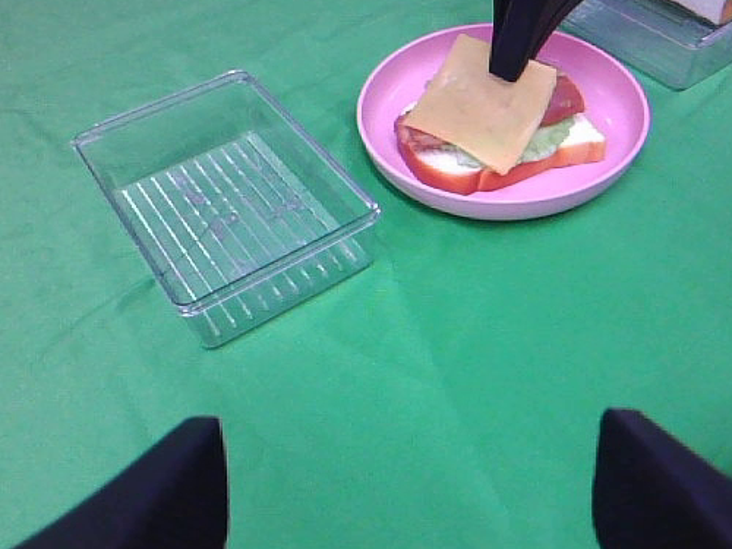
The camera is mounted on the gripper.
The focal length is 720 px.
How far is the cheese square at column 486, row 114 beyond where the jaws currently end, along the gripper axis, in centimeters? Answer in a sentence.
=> The forward offset of the cheese square at column 486, row 114 from the gripper's fingertips along the tool axis is 40.4 centimeters.
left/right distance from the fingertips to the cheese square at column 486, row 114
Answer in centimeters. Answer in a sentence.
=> For the fingers to line up with the cheese square at column 486, row 114, the hand should shift 6.1 centimeters to the right.
